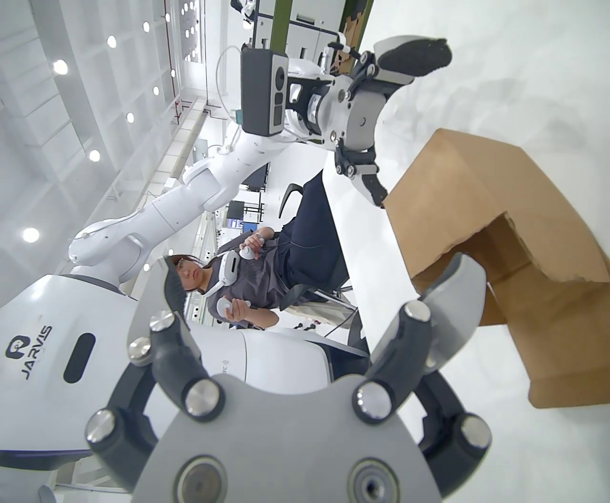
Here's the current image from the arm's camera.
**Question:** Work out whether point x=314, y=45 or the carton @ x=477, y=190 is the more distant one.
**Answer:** Point x=314, y=45.

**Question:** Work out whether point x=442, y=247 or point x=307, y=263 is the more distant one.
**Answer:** Point x=307, y=263.

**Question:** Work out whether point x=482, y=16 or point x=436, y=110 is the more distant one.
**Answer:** Point x=436, y=110.

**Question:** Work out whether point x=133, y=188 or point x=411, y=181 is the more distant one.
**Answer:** Point x=133, y=188.

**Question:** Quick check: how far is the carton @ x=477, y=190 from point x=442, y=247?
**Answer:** 4.1 cm.

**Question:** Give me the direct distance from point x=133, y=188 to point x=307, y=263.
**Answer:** 605.3 cm.

